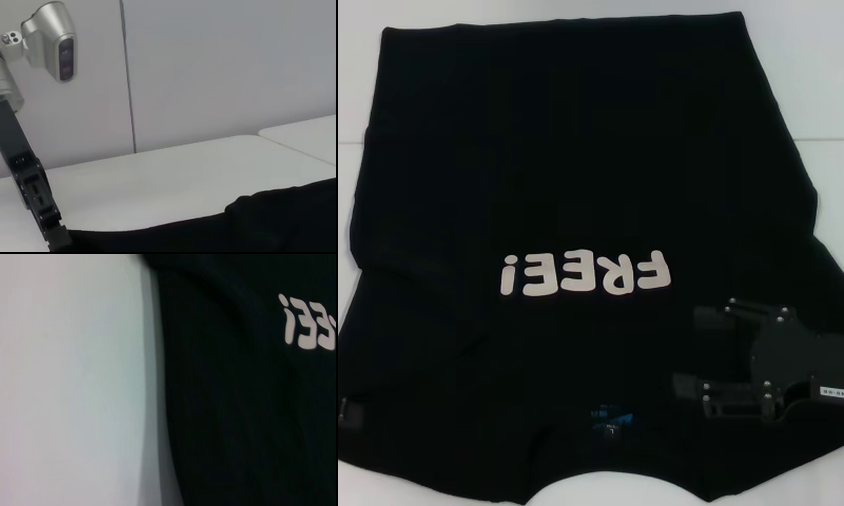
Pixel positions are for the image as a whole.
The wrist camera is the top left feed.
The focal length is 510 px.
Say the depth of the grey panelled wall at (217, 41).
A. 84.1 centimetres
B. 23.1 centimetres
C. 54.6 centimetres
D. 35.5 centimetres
A.
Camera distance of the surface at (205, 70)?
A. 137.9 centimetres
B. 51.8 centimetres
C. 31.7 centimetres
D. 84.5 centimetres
D.
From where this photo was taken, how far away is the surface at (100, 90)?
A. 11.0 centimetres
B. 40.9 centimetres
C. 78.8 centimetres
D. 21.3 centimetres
C.
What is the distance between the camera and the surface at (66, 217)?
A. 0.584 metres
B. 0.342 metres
A.
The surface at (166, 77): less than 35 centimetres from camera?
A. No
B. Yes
A.
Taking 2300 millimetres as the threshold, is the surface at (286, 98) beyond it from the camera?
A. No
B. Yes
A.
